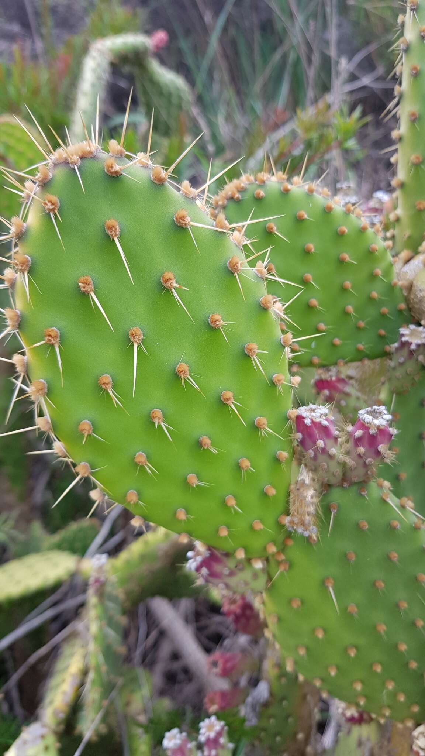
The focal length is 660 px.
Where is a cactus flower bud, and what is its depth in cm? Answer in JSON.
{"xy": [317, 442], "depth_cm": 33.0}
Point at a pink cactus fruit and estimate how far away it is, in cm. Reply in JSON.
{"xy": [226, 569], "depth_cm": 35.9}
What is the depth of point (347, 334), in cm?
42.5
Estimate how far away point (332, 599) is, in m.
0.349
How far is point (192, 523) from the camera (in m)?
0.323
